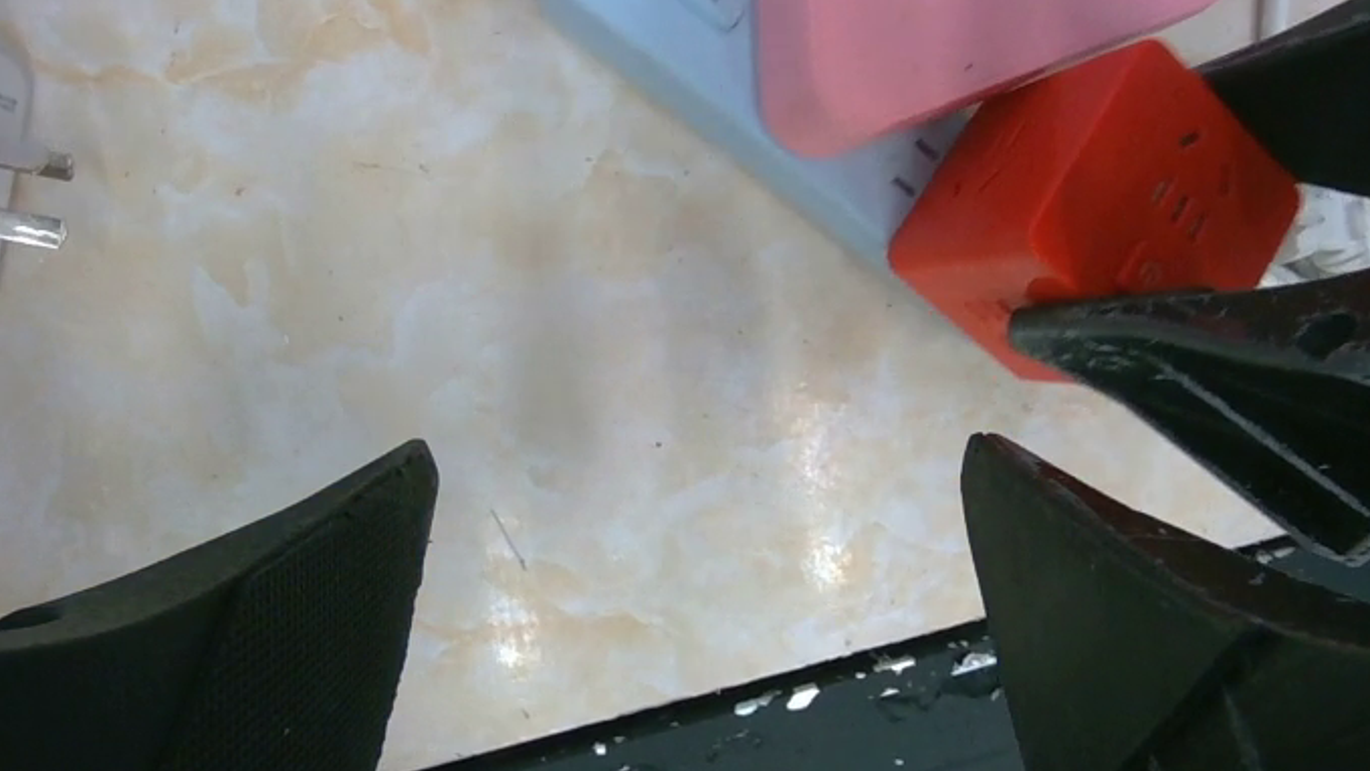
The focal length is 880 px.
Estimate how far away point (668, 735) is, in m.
0.259
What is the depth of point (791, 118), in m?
0.208
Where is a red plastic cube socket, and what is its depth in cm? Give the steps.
Pixel: (1108, 192)
Edge pixels: (975, 338), (1215, 99)
Span in the image = sqrt((1215 - 975)^2 + (338 - 99)^2) = 339 px
True span: about 7.4 cm
Depth = focal length * true span / span in the image = 880 * 7.4 / 339 = 19.2 cm
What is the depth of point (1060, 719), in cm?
10.9
